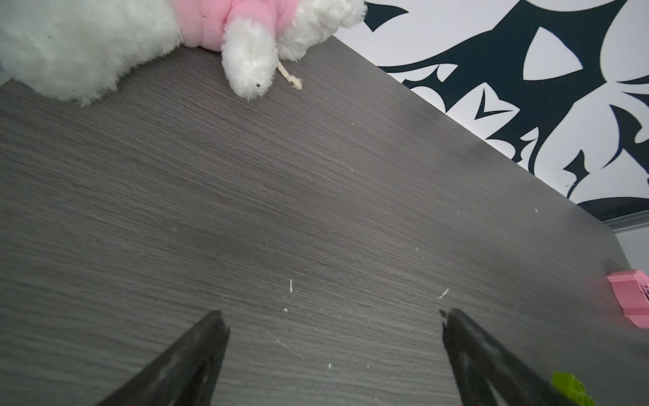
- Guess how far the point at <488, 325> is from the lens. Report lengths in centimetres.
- Around 28 cm.
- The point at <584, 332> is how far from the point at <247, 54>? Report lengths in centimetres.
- Around 61 cm.
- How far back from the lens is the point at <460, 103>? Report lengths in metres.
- Around 0.48 m.
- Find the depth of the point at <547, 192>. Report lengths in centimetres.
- Around 55 cm.
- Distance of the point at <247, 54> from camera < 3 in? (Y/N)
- N.
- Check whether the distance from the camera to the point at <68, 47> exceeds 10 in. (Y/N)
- N.
